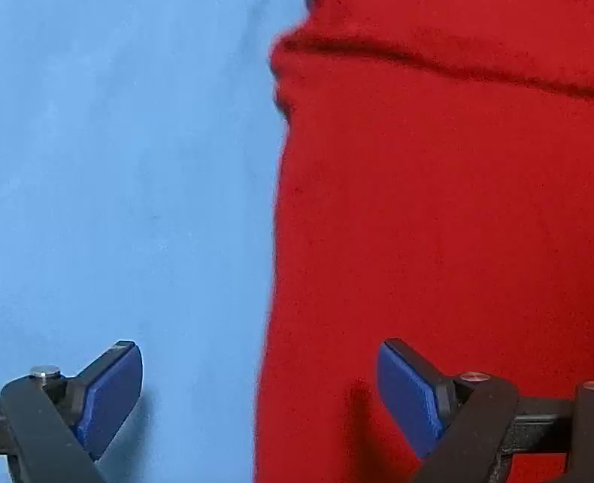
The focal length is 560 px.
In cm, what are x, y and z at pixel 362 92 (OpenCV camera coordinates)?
(3.3, -7.4, 27.4)

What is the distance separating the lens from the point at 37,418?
0.274 ft

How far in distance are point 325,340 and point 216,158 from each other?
0.09 metres

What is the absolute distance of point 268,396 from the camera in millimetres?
189

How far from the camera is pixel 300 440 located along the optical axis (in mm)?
181

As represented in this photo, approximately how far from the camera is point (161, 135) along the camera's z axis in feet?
0.81

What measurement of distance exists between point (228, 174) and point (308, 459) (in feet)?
0.40

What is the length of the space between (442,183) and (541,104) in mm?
96

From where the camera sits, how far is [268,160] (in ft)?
0.80

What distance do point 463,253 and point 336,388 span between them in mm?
81

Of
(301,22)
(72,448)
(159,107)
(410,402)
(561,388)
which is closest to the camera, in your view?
(72,448)

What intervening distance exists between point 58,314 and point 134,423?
0.169ft

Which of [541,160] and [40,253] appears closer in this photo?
[40,253]

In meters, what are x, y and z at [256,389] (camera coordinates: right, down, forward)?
(-0.014, 0.051, 0.190)

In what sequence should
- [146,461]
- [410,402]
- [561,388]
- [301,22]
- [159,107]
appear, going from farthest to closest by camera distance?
[301,22], [159,107], [561,388], [146,461], [410,402]

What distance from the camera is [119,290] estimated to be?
203mm

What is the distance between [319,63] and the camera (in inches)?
11.09

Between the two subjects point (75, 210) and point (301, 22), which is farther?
point (301, 22)

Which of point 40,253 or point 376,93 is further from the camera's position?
point 376,93

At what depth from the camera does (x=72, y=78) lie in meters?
0.26

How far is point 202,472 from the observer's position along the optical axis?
17.2 cm

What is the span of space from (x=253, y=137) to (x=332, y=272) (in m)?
0.08

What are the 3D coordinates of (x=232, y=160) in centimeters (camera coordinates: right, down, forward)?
(-2.8, -3.5, 24.2)
